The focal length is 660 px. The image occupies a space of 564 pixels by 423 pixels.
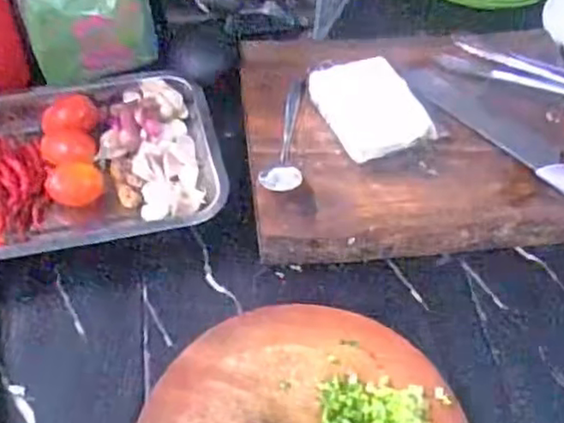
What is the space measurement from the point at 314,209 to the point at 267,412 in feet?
0.627

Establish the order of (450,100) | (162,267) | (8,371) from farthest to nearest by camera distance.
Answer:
(450,100), (162,267), (8,371)

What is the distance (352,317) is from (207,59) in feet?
1.108

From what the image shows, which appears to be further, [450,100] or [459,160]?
[450,100]

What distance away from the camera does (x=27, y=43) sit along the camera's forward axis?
0.693 metres

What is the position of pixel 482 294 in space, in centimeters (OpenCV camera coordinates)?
(18.3, 7.6, 60.0)

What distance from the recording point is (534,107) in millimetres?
706

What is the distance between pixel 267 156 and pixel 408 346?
226mm

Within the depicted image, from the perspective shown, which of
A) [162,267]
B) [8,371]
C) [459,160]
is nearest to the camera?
[8,371]

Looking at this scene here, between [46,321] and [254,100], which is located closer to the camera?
[46,321]

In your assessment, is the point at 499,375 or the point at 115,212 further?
the point at 115,212

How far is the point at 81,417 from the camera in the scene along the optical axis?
0.519 metres

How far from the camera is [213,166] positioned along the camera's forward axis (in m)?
0.639

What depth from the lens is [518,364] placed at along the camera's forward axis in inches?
22.23

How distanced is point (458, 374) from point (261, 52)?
0.404m

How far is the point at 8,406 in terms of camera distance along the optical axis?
50.8 cm

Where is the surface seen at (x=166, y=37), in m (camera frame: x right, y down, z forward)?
(-0.130, -0.197, 0.746)

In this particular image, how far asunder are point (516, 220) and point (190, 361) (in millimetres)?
328

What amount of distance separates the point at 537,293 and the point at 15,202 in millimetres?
484

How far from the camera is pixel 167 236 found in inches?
23.48

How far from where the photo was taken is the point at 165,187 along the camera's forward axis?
0.640 meters

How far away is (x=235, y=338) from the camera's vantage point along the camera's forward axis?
0.540m

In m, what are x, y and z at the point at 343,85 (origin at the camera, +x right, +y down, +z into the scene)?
(0.064, -0.131, 0.686)
